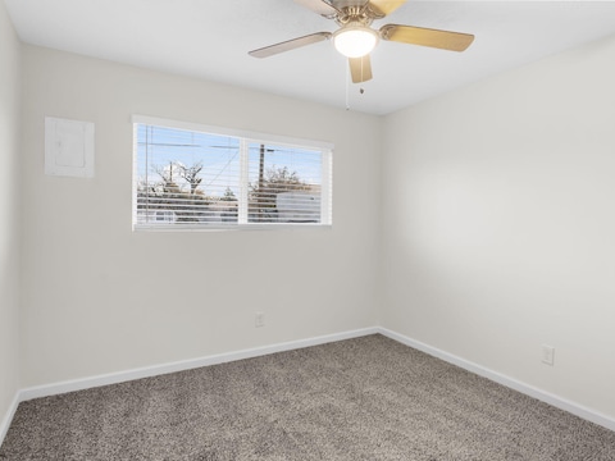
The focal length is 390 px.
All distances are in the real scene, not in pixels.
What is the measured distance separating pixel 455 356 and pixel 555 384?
871 millimetres

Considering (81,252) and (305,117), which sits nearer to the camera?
(81,252)

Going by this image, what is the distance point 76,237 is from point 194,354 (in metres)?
1.28

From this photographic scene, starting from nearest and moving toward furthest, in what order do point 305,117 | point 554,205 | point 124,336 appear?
point 554,205, point 124,336, point 305,117

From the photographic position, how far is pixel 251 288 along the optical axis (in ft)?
11.7

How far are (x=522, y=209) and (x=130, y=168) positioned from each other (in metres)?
2.94

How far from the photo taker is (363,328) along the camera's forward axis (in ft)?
13.8

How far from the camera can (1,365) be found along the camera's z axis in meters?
2.32

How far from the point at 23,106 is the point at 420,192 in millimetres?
3156

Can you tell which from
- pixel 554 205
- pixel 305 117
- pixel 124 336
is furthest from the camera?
pixel 305 117

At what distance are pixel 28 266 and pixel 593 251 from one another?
146 inches

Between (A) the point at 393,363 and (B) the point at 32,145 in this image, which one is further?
(A) the point at 393,363

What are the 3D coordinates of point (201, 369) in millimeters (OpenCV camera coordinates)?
(-860, 1143, 3300)

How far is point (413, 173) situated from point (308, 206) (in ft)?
3.57

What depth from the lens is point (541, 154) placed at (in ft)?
8.69

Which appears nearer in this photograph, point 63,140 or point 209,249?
point 63,140

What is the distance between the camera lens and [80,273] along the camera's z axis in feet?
9.63

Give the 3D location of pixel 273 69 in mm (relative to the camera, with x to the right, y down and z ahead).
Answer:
(-252, -1230, 3029)

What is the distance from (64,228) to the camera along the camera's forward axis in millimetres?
2877

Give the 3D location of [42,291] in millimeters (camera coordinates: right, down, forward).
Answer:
(-1806, 418, 2832)

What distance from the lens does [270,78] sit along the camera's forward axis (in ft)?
10.6

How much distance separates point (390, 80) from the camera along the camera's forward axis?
10.3 feet

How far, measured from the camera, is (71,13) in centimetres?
233
